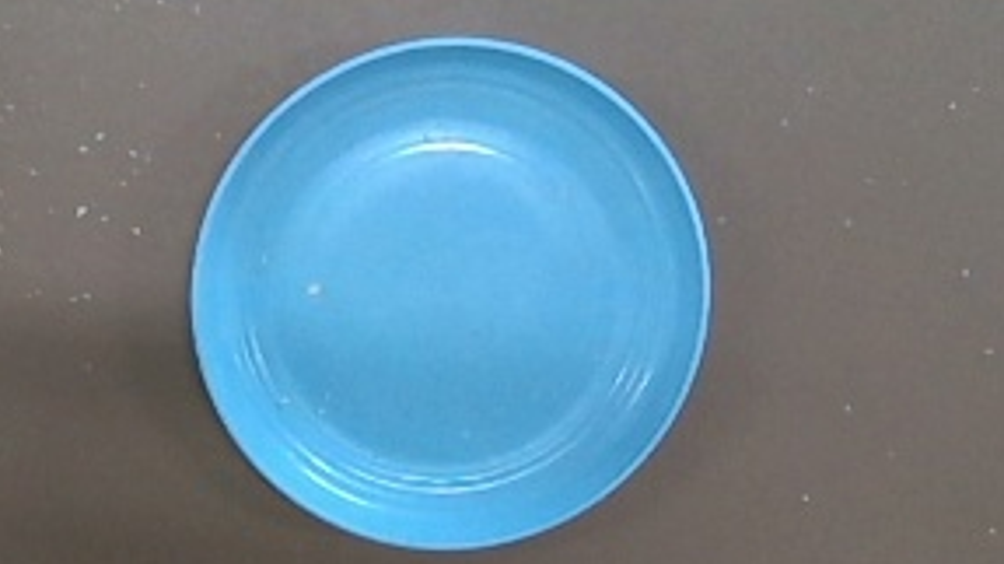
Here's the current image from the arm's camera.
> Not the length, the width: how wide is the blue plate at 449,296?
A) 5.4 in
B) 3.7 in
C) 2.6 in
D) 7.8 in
D
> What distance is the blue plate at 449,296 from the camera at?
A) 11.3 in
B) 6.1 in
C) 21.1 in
C
